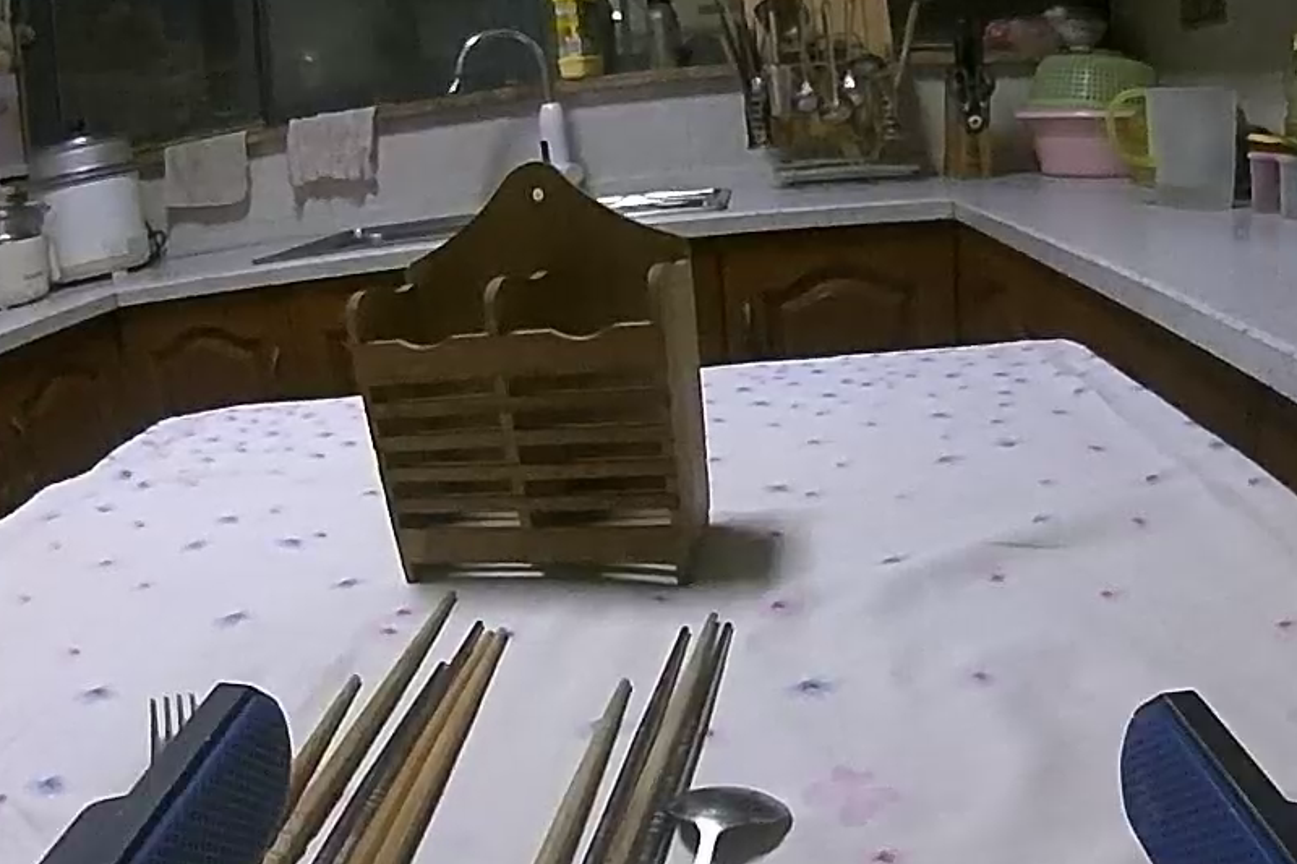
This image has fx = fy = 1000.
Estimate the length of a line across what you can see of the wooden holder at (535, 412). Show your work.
Real size ≈ 19.2 cm
Edge pixels: (513, 171), (538, 573)
Size in pixels = √((538 − 513)² + (573 − 171)²) = 403 px
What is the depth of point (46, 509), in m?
0.583
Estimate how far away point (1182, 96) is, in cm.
115.2
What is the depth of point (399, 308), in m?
0.468
